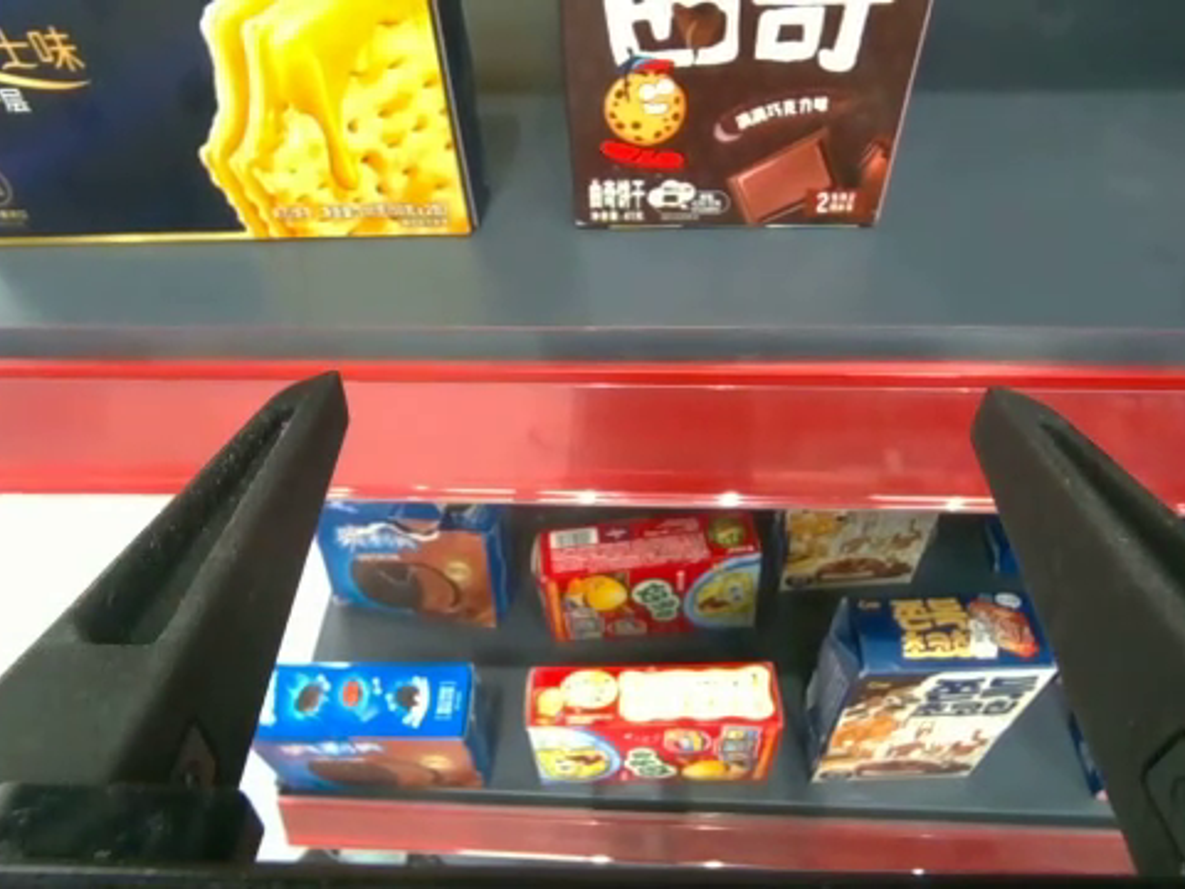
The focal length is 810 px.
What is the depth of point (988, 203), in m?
0.24
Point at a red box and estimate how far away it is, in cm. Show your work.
Position in the image: (640, 576)
Endpoints: (538, 586), (759, 566)
Size in pixels = √((759 - 538)² + (586 - 566)²) = 222 px
True size ≈ 13.9 cm
Depth = focal length · true size / size in pixels = 810 · 13.9 / 222 = 50.7 cm
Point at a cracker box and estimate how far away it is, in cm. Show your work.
Position in the image: (680, 719)
Endpoints: (527, 725), (781, 720)
Size in pixels = √((781 - 527)² + (725 - 720)²) = 254 px
True size ≈ 13.8 cm
Depth = focal length · true size / size in pixels = 810 · 13.8 / 254 = 44.0 cm
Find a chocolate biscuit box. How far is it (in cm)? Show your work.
Position in the image: (734, 95)
Endpoints: (569, 113), (902, 113)
Size in pixels = 902 - 569 = 333 px
True size ≈ 8.5 cm
Depth = focal length · true size / size in pixels = 810 · 8.5 / 333 = 20.7 cm
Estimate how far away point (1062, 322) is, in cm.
20.5
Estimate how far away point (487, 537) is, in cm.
50.4
